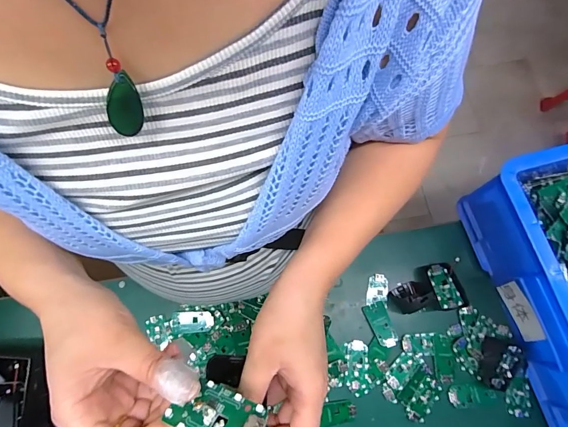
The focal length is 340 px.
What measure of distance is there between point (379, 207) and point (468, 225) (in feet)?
1.154

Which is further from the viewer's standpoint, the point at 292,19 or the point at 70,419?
the point at 70,419

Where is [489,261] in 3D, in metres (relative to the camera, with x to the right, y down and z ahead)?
(0.314, 0.073, 0.545)

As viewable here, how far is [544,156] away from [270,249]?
374 millimetres

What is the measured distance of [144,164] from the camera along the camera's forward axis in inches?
7.61

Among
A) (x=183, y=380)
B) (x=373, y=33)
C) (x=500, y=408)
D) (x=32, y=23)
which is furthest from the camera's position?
(x=500, y=408)

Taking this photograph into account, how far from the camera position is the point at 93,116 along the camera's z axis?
0.557 feet

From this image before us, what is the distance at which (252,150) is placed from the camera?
202 mm

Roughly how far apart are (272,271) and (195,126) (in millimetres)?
232

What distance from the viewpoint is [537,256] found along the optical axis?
16.84 inches

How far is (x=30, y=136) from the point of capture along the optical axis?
171 millimetres

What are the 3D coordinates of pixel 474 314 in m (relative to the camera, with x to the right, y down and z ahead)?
(0.288, 0.154, 0.539)

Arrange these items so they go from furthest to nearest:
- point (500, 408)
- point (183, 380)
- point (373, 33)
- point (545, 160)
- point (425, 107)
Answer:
point (500, 408) → point (545, 160) → point (425, 107) → point (183, 380) → point (373, 33)

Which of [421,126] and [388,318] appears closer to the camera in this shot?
[421,126]

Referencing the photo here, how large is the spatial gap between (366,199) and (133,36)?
206 millimetres

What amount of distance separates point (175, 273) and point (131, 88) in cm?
23.5

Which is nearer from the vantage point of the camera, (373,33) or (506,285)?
(373,33)

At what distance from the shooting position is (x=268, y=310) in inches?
9.52

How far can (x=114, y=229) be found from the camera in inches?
8.86

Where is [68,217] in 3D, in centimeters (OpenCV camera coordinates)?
(-13.1, 0.3, 20.4)

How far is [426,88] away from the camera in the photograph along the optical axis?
231 mm

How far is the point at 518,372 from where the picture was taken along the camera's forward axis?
20.35 inches
